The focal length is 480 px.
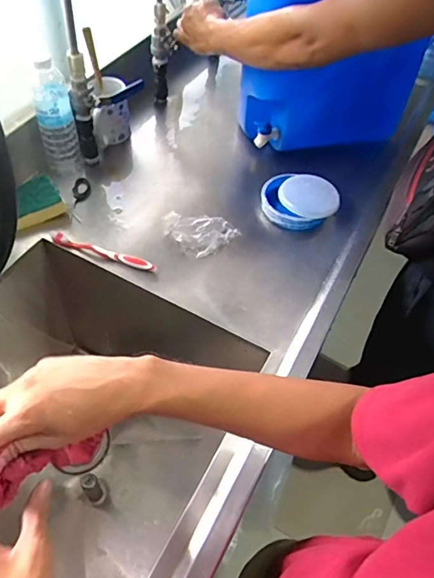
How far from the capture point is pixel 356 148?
3.203 feet

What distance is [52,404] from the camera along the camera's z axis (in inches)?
14.29

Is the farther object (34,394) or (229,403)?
(229,403)

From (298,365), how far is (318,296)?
0.120 metres

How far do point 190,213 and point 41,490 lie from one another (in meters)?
0.531

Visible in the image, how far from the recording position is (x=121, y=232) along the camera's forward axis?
2.602 feet

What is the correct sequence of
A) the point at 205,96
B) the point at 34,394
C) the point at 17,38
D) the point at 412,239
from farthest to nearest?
1. the point at 205,96
2. the point at 17,38
3. the point at 412,239
4. the point at 34,394

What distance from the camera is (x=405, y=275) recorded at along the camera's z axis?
32.38 inches

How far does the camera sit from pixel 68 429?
37.0 cm

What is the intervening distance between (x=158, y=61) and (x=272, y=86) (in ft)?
0.822

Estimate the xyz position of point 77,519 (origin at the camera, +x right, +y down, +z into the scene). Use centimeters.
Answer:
(-25.2, 41.6, 84.7)

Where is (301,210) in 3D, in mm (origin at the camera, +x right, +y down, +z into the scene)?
(145, -135, 822)

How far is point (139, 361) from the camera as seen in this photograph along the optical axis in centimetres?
40.7

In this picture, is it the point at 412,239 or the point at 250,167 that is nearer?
the point at 412,239

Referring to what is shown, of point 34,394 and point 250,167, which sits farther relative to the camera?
point 250,167

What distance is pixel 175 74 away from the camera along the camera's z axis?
4.023ft

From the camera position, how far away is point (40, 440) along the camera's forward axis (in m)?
0.378

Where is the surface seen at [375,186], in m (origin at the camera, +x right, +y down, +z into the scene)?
(0.285, -0.184, 0.859)

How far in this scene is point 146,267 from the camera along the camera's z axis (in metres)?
0.743

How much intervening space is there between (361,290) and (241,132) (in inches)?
26.00

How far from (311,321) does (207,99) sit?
0.769 meters

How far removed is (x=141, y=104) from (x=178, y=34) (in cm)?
17.6

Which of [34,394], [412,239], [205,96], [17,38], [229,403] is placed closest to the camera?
[34,394]
